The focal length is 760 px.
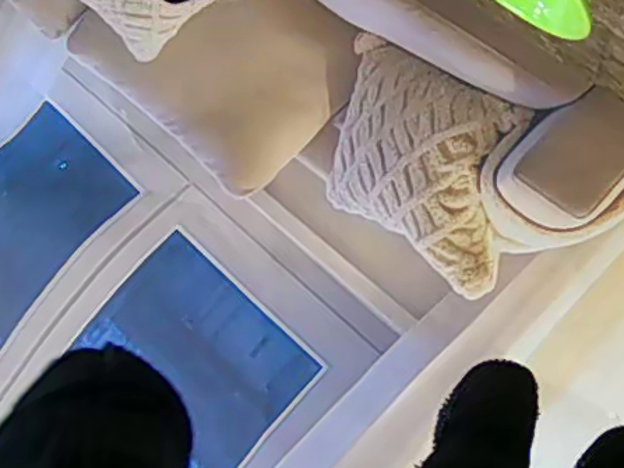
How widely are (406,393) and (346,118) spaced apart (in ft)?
0.91

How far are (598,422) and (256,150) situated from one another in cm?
41.0

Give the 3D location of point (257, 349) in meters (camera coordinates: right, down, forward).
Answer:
(-0.041, 0.096, 0.655)

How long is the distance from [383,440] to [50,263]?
15.37 inches

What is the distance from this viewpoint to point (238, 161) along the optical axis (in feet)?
2.48

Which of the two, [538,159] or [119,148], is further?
[119,148]

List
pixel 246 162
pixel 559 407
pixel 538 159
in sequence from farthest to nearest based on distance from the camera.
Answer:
pixel 246 162, pixel 538 159, pixel 559 407

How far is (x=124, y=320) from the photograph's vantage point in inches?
28.89

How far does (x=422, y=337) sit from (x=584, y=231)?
15.0 centimetres

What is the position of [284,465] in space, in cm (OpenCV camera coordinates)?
(-1.9, 17.7, 59.6)

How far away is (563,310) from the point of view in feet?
1.78

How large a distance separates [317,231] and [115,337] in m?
0.20

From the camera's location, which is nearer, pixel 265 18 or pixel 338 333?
pixel 338 333

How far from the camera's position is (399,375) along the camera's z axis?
585 mm

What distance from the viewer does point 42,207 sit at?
33.20 inches

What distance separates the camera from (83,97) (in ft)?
2.91

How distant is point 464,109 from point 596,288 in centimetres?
21.6

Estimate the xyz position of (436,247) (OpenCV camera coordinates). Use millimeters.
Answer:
(101, 11, 617)

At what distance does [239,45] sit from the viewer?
0.83 meters

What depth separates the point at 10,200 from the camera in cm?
86.8

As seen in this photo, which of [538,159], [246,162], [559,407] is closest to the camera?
[559,407]

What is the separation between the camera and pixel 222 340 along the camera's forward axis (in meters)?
0.68
